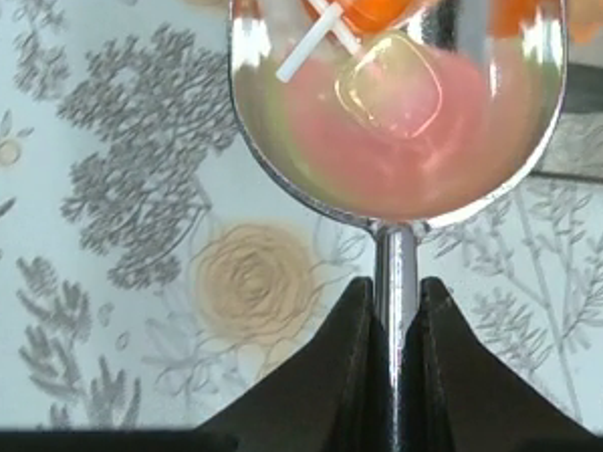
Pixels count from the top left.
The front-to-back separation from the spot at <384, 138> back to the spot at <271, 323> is 0.138 m.
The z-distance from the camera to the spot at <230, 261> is 0.267 m.
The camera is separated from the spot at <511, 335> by 0.260 m.
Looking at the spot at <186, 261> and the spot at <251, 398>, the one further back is the spot at <186, 261>.
